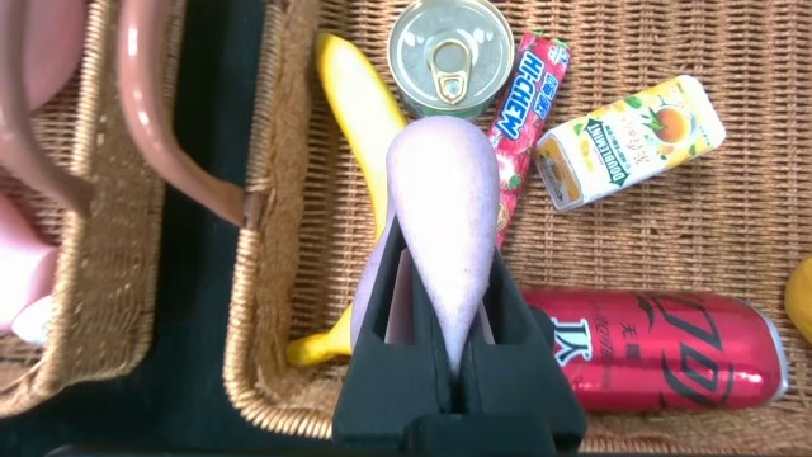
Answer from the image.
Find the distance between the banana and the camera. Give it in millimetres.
~206 mm.
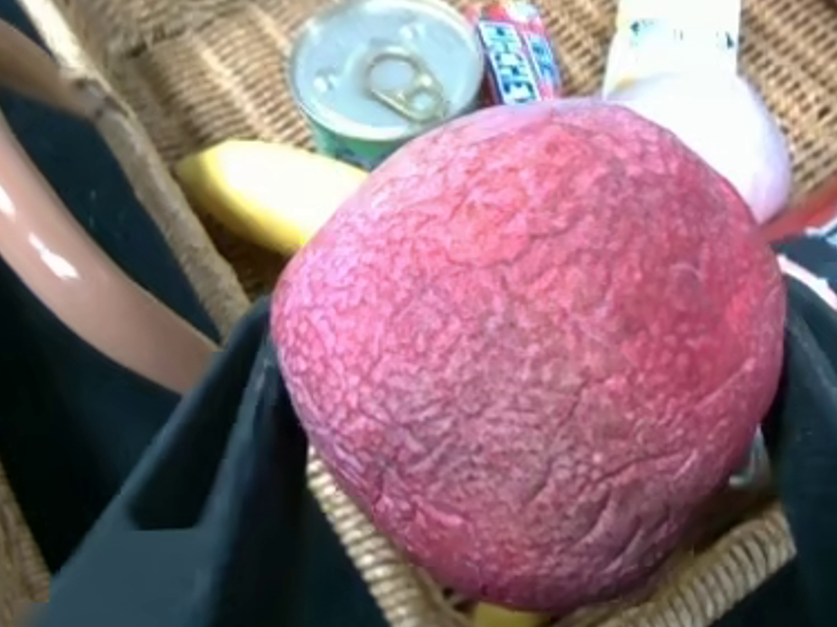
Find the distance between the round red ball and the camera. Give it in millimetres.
~80 mm.
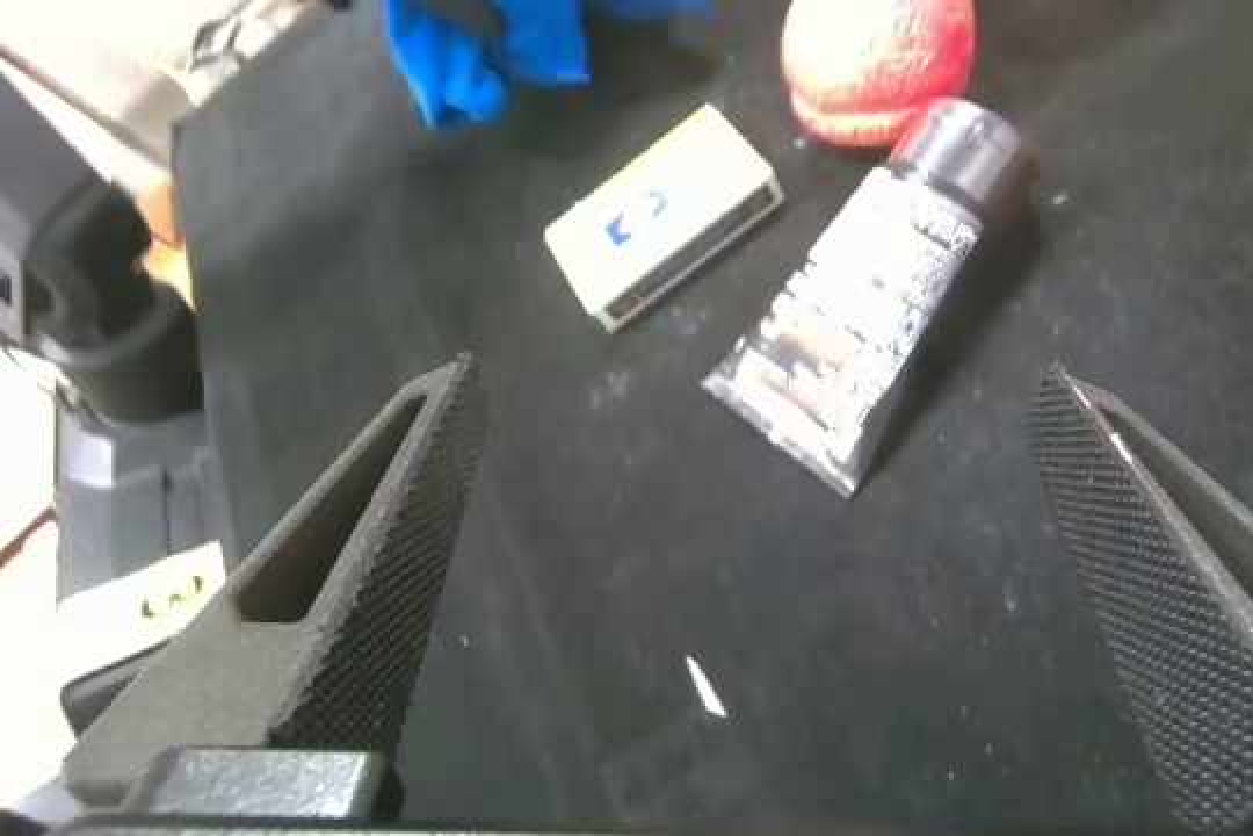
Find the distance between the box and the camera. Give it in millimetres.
~331 mm.
